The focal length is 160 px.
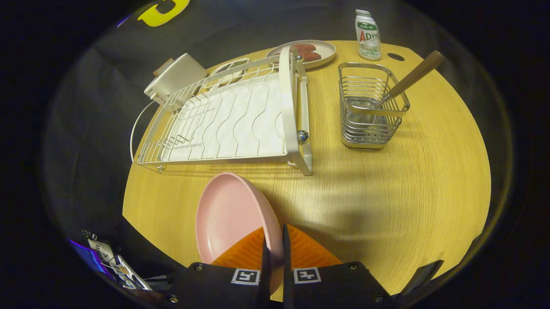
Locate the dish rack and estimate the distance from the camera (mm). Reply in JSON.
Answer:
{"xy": [234, 119], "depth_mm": 317}

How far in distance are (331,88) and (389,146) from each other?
6.86 inches

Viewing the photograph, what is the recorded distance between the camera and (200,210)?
0.209m

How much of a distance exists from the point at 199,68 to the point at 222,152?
45.5 centimetres

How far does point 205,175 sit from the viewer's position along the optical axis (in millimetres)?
280

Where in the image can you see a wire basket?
[370,107]

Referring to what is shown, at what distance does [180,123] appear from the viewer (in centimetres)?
40.1

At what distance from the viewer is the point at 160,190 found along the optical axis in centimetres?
31.9

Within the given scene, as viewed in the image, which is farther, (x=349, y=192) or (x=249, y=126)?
(x=249, y=126)

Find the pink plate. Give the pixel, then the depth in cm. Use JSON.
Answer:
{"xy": [227, 217], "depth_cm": 19.3}

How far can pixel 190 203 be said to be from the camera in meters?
0.259

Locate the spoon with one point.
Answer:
(411,77)

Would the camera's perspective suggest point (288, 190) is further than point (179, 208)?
No

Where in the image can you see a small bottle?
(368, 34)

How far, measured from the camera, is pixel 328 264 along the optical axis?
6.9 cm

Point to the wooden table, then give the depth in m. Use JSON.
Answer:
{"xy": [400, 187], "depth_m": 0.154}

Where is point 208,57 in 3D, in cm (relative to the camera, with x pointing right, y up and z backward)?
(-29.6, 50.1, -53.6)

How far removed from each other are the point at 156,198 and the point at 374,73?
2.079ft

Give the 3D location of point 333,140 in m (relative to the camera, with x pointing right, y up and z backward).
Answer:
(0.087, 0.025, -0.225)

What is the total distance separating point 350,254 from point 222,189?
0.626ft

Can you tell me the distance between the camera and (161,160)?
1.186ft

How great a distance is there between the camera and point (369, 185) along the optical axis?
0.570ft

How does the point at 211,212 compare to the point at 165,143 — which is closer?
the point at 211,212
